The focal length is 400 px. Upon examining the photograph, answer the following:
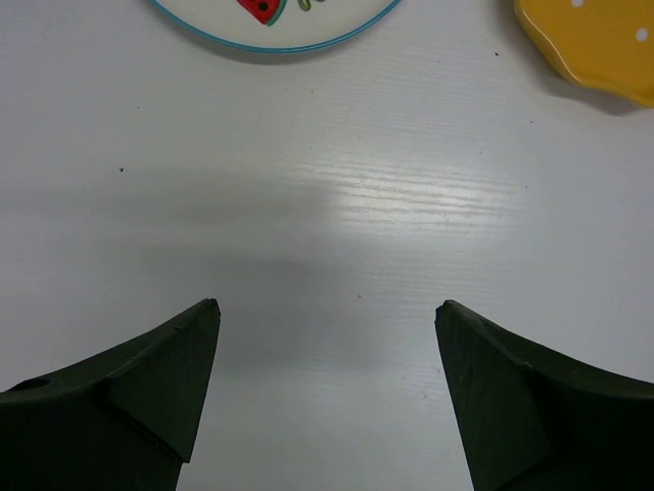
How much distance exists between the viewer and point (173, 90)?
24.9 centimetres

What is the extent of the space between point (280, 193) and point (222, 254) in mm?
54

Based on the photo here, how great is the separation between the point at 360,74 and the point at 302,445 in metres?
0.250

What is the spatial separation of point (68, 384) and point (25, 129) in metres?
0.246

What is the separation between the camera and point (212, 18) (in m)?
0.238

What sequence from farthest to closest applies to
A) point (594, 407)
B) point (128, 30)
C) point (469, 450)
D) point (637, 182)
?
1. point (637, 182)
2. point (128, 30)
3. point (469, 450)
4. point (594, 407)

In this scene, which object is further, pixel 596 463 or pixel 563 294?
pixel 563 294

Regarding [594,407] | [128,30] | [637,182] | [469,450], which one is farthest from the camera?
[637,182]

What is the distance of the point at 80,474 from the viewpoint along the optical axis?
0.067 m

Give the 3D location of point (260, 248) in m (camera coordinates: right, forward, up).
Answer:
(-0.048, 0.261, 0.002)

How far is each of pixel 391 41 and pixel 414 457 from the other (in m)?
0.280

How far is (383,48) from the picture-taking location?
252 mm

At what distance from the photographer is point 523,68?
0.845 feet

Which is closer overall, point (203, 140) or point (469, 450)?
point (469, 450)

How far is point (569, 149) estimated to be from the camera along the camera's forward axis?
0.264 meters

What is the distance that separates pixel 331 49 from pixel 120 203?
165 millimetres

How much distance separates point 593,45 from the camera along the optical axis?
0.810 feet

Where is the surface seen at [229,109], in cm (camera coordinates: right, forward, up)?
(-6.6, 25.2, 8.8)

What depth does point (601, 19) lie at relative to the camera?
24.6cm

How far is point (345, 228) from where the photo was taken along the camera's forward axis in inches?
10.34

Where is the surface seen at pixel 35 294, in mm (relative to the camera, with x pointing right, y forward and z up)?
(-194, 257, -28)

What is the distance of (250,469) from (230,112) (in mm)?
240

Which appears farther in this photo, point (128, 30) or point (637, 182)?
point (637, 182)
